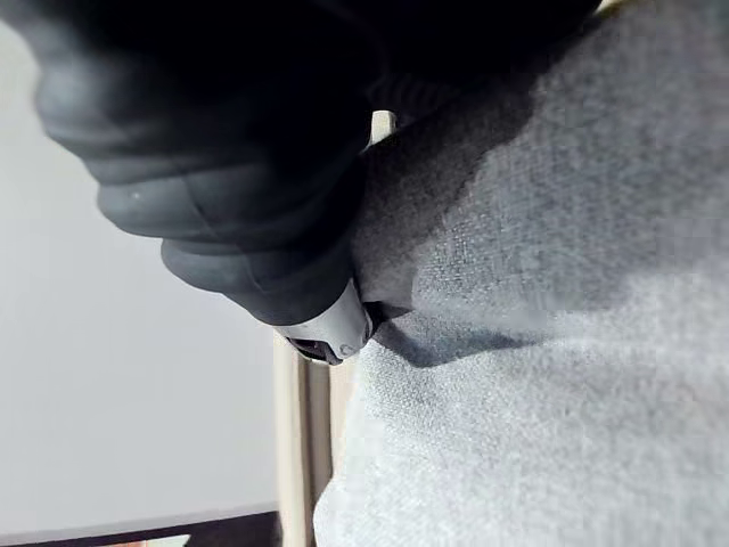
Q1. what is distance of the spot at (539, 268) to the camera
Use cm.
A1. 6.1 cm

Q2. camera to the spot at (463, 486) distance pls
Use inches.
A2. 2.8 in

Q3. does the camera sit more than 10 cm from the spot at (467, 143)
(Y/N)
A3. N

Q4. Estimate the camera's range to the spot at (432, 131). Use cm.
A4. 6.2 cm

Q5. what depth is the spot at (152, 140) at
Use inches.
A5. 1.6 in

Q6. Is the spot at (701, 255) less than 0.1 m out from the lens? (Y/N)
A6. Y

